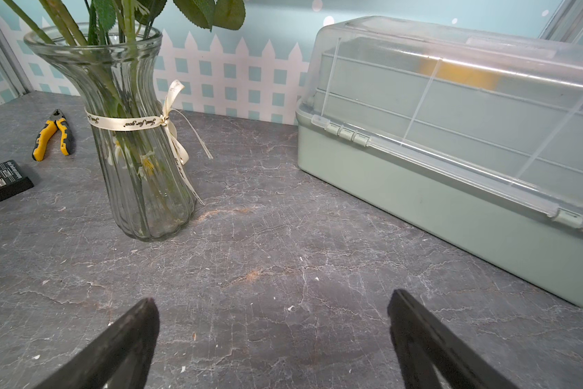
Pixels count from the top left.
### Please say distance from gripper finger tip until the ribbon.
Around 23 cm

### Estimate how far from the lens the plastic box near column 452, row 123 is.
Around 26 cm

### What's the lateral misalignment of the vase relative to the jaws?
14 cm to the left

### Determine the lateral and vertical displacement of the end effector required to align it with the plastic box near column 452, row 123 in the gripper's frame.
20 cm to the right, then 3 cm up

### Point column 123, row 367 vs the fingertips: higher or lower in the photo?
Lower

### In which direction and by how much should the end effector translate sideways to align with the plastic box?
20 cm to the right

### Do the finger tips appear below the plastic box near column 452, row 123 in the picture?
Yes

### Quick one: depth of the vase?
Around 20 cm

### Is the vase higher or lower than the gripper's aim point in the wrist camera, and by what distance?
8 cm up

